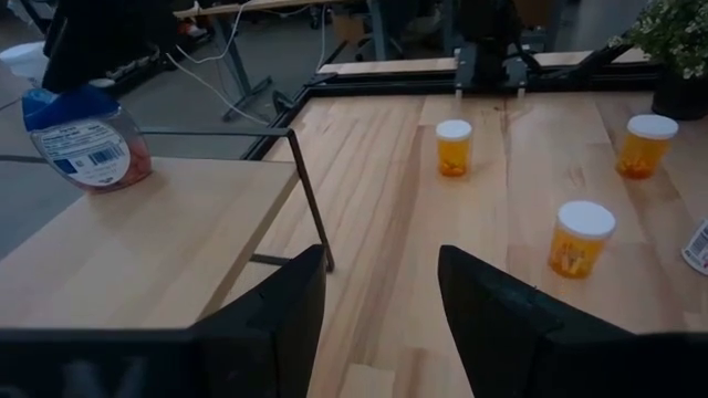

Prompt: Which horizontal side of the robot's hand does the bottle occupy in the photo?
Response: left

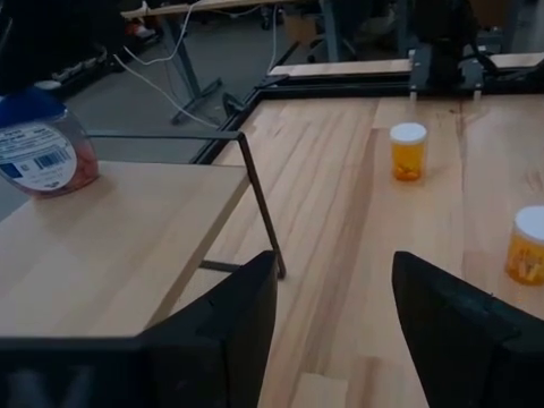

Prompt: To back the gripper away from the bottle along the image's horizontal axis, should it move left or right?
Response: right

